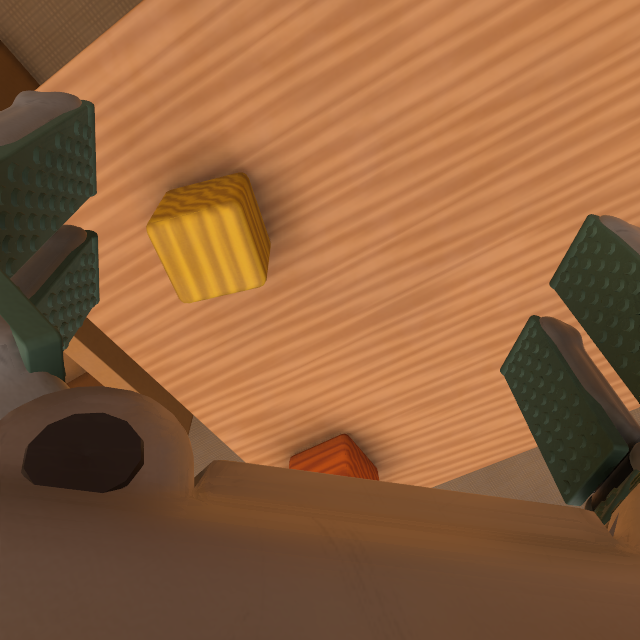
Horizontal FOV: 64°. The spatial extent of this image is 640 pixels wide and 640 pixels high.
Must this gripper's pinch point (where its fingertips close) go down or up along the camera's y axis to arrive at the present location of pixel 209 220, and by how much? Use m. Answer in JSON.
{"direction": "up", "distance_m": 0.062}

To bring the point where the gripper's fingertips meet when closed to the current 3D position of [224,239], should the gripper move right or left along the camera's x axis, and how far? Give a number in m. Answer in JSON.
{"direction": "left", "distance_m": 0.079}

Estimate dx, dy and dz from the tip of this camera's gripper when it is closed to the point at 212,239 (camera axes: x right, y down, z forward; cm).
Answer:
(-8.8, -4.9, 28.1)

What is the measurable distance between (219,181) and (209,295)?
99mm

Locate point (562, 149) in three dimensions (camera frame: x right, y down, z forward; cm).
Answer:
(21.4, -15.1, 45.5)

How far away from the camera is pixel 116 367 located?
89.7 cm

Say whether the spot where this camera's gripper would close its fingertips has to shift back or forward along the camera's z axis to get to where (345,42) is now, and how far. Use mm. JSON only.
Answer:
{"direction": "forward", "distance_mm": 274}

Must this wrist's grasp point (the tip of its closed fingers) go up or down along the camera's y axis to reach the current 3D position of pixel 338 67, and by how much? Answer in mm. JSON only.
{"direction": "up", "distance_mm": 187}

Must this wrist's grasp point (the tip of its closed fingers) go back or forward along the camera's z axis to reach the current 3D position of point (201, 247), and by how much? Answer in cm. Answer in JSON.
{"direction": "forward", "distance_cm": 28.5}

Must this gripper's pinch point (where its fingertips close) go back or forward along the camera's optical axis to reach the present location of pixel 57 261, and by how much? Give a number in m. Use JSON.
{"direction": "back", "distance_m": 0.019}

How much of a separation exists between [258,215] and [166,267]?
95 millimetres

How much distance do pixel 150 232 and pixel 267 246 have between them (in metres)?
0.108

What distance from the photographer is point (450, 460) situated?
691 mm

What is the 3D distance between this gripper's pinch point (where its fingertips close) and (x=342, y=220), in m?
0.369

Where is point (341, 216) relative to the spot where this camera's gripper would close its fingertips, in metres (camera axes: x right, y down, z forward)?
(0.017, -0.082, 0.358)

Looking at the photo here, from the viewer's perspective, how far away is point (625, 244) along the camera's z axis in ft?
0.359

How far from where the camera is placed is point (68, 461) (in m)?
0.037

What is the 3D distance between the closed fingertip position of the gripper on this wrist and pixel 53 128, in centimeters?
6.5

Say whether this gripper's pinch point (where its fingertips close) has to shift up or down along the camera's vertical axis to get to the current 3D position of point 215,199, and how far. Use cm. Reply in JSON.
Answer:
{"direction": "up", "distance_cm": 8.0}

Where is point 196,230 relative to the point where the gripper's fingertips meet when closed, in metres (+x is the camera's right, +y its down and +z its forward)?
(-0.100, -0.055, 0.276)
